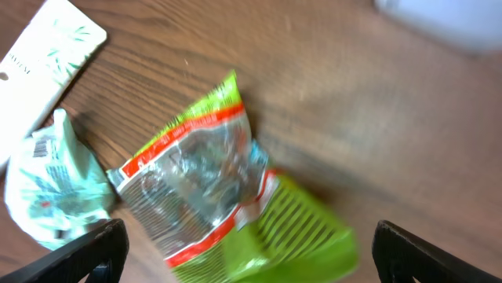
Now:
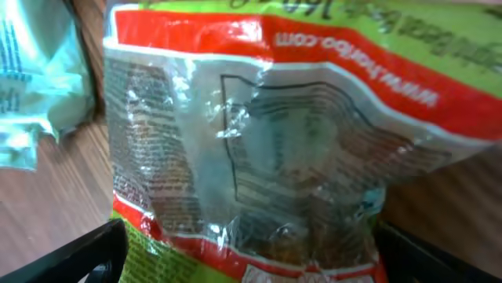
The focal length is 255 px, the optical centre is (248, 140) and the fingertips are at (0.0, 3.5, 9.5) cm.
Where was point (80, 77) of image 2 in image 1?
[105, 184]
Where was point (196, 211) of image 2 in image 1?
[202, 218]
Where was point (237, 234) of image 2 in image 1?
[224, 209]
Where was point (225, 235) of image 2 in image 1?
[221, 215]
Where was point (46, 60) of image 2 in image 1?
[84, 180]
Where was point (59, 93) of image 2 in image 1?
[96, 196]
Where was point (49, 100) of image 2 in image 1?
[93, 201]
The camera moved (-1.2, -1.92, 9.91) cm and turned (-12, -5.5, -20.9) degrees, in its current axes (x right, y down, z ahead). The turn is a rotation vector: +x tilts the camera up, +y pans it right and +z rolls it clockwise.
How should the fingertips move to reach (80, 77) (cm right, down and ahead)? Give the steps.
In image 1: (105, 184)
Lens distortion: small
Without the rotation = (105, 184) rotated by (12, 5.5, 20.9) degrees = (138, 83)
Disparity in x = 138 − 80 = 58 px
Pixels from centre = 138 − 248 = -110 px
Depth = (focal length × move right − pixels from centre × move ahead) ÷ disparity = (255 × (-1.2) − (-110) × 9.91) ÷ 58 = (-306 − (-1090.1)) ÷ 58 = 784.1 ÷ 58 = 13.5 cm
Right of the camera = (x − centre x) × depth ÷ focal length = (80 − 248) × 13.5 ÷ 255 = -8.9 cm
Down from the camera = (y − centre y) × depth ÷ focal length = (77 − 140) × 13.5 ÷ 255 = -3.3 cm
From the fingertips = (right, down, depth) − fingertips = (-8.9, -3.3, 13.5) − (0.0, 3.5, 9.5) = (-8.9, -6.8, 4.0) cm
Would the fingertips close on that exact spot? no
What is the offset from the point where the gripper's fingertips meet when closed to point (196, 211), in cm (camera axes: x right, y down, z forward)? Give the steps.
In image 1: (202, 218)
Lens distortion: small
Without the rotation = (202, 218) rotated by (12, 5.5, 20.9) degrees = (214, 147)
Disparity in y = 147 − 211 = -64 px
Pixels from centre = 147 − 140 = 7 px
Depth = (focal length × move down − pixels from centre × move ahead) ÷ disparity = (255 × (-1.92) − 7 × 9.91) ÷ (-64) = (-489.6 − 69.37) ÷ (-64) = -558.97 ÷ (-64) = 8.7 cm
Right of the camera = (x − centre x) × depth ÷ focal length = (196 − 248) × 8.7 ÷ 255 = -1.8 cm
Down from the camera = (y − centre y) × depth ÷ focal length = (211 − 140) × 8.7 ÷ 255 = 2.4 cm
From the fingertips = (right, down, depth) − fingertips = (-1.8, 2.4, 8.7) − (0.0, 3.5, 9.5) = (-1.8, -1.1, -0.8) cm
Would the fingertips close on that exact spot? maybe
